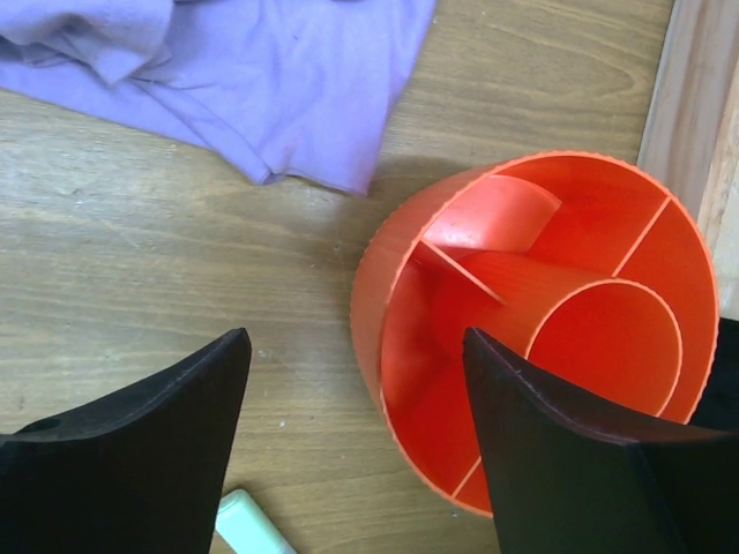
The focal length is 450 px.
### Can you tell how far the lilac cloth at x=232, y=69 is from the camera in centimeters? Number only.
20

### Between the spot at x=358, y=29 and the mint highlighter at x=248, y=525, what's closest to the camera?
spot at x=358, y=29

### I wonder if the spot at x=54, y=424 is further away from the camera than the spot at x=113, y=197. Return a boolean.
False

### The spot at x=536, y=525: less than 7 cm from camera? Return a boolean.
False

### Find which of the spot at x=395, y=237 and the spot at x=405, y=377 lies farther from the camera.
spot at x=405, y=377

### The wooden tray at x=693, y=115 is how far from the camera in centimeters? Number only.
25

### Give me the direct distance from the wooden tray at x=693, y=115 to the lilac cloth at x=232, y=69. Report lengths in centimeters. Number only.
24

